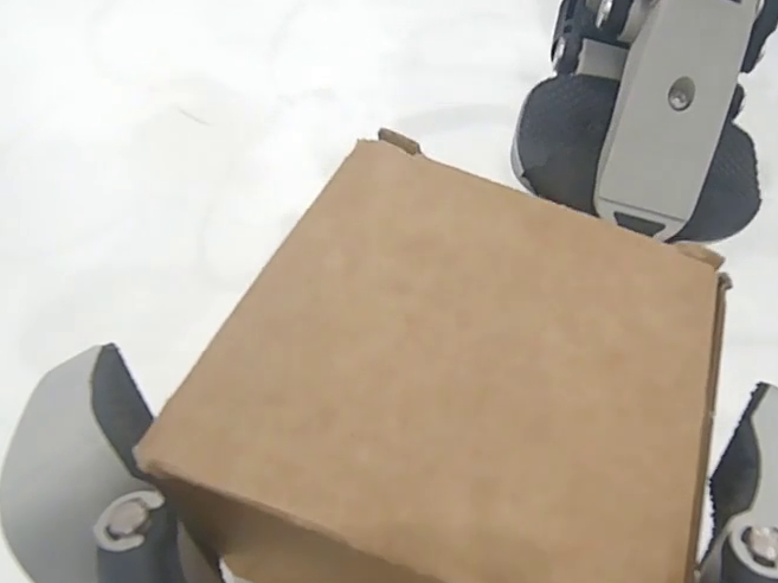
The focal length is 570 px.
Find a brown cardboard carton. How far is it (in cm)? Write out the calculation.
Position in the image: (447, 427)
Edges: (224, 325), (700, 502)
Size in the image = sqrt((700 - 224)**2 + (502 - 325)**2) = 508 px
Actual size ~ 8.2 cm
Depth = focal length * actual size / size in the image = 570 * 8.2 / 508 = 9.2 cm
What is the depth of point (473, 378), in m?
0.095
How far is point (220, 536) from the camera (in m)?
0.092
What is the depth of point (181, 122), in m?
0.233
